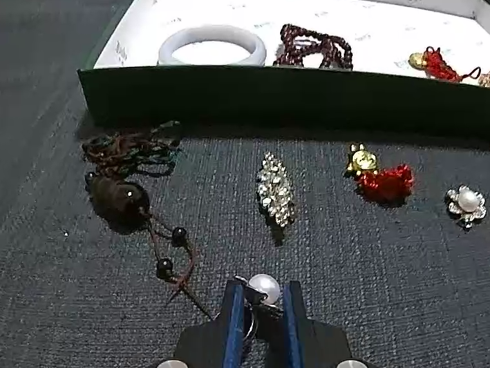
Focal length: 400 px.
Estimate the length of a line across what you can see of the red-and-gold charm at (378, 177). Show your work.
Actual span ≈ 3.3 cm
Endpoints: (347, 163), (411, 192)
Span in pixels = sqrt((411 - 347)^2 + (192 - 163)^2) = 70 px
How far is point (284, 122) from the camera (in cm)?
20.0
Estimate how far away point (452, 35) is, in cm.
31.0
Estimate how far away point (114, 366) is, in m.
0.117
